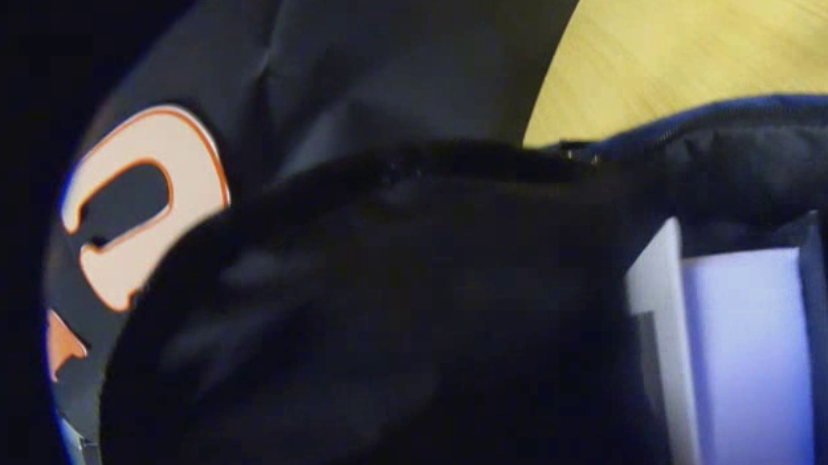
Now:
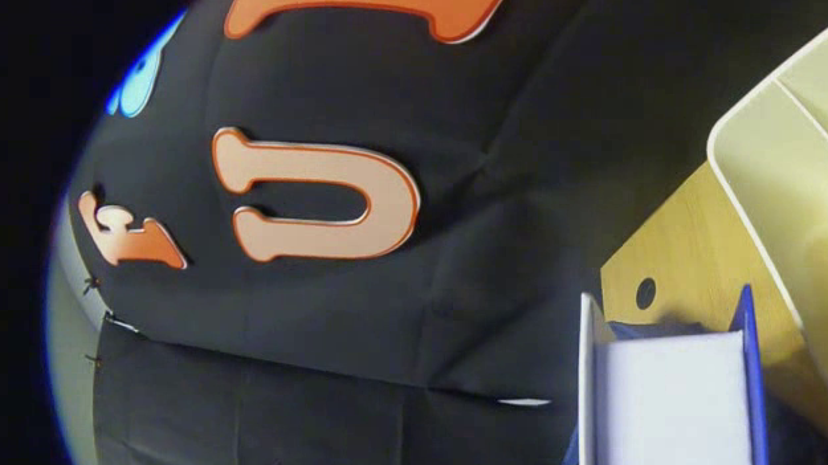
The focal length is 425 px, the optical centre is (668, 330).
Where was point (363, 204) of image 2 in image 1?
[164, 178]
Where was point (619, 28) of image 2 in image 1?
out of view
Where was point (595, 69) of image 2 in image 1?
out of view
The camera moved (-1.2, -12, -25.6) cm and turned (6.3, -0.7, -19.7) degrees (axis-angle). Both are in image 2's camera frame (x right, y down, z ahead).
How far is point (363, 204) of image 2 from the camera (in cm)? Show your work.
Same point in image 1: (164, 178)
Lens distortion: too large to triangulate
Depth ~ 41.7 cm
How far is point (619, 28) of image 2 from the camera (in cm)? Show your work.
Same point in image 1: out of view, so can't triangulate
Depth ~ 31.2 cm
